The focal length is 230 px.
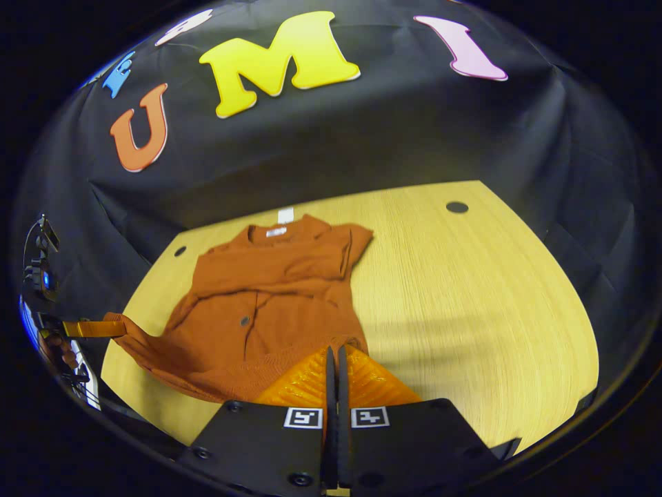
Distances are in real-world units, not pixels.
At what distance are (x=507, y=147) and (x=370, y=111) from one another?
41.8 centimetres

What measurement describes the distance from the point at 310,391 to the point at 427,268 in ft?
1.025

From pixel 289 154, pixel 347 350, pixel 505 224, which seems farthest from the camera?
pixel 289 154

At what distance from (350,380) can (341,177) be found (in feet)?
1.842

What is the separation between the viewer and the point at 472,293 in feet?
0.904

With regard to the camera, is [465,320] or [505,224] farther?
[505,224]

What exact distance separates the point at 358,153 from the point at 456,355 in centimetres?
52.4

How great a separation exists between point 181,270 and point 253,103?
1.848ft

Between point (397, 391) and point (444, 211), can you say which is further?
point (444, 211)

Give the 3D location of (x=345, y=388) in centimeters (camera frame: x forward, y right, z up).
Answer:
(8.7, 0.7, -7.7)

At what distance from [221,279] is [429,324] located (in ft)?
1.316

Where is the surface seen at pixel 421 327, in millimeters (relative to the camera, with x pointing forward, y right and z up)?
(261, 121, -120)

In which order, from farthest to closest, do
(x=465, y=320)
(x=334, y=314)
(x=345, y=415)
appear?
(x=334, y=314)
(x=465, y=320)
(x=345, y=415)

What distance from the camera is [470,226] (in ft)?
1.317

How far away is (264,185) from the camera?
594 mm

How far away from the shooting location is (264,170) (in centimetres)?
55.2

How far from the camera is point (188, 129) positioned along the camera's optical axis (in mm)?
439

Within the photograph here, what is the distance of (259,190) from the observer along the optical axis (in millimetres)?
609

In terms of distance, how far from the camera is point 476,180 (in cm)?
53.3

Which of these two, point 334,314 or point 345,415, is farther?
point 334,314

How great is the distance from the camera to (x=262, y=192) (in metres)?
0.617

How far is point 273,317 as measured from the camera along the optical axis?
1.084 ft

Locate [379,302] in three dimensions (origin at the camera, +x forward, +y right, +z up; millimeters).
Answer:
(316, 72, -92)
